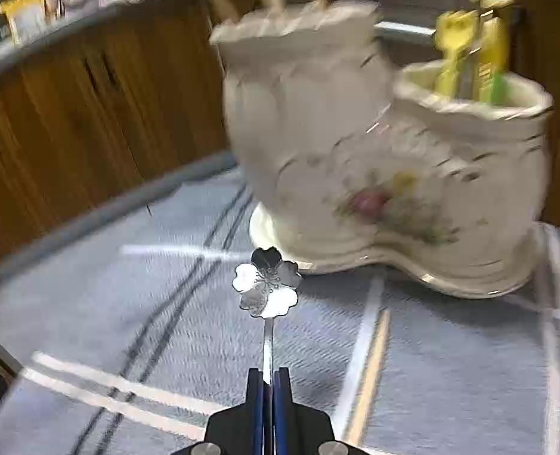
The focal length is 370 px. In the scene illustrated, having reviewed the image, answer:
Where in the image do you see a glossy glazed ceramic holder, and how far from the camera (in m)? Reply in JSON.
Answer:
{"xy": [389, 164], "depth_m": 0.163}

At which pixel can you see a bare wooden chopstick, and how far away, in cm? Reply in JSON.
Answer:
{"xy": [368, 378], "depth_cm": 17.0}

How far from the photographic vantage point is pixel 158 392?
181mm

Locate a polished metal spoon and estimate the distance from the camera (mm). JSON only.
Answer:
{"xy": [268, 283], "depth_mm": 142}

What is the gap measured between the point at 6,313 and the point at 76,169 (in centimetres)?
59.4

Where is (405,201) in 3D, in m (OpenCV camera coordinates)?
(0.060, -0.014, 0.168)

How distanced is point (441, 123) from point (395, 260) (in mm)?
88

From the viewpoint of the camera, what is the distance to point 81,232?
1.281 m

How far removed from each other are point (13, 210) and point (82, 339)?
1.219 meters

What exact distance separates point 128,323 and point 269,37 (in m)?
0.193

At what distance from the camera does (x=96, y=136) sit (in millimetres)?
1136

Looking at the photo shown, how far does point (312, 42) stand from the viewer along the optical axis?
0.461 feet

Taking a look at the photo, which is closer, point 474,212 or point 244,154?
point 474,212

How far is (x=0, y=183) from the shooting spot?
102.4 cm

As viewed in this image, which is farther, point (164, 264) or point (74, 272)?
point (74, 272)

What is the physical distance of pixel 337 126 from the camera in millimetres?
158

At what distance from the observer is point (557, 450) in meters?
0.113

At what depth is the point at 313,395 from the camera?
168 mm

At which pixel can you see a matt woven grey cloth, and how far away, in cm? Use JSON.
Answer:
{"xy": [448, 378], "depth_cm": 16.1}

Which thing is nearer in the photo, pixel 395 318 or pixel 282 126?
pixel 282 126

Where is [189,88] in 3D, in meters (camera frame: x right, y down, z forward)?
(-0.311, -0.503, 1.216)
